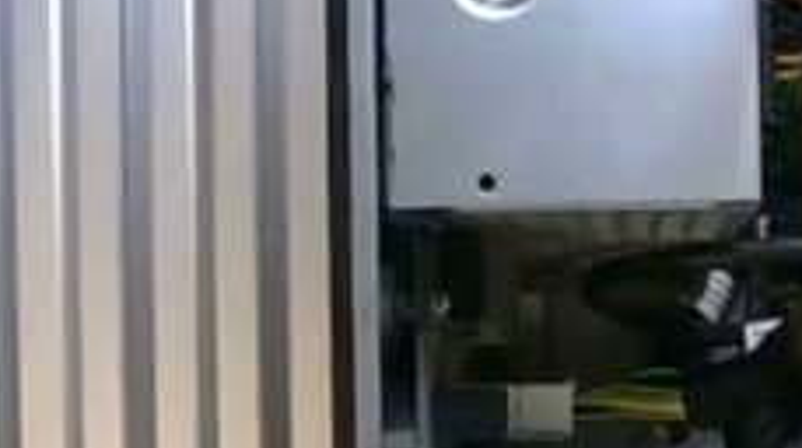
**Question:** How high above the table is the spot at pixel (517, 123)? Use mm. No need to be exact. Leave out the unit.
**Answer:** 167

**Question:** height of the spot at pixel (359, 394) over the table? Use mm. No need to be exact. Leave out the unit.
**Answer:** 172

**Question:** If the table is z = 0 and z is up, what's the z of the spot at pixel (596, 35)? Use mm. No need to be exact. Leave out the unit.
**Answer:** 167

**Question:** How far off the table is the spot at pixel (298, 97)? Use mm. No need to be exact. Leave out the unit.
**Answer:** 0

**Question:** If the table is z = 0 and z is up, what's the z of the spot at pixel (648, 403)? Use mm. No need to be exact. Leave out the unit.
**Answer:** 90

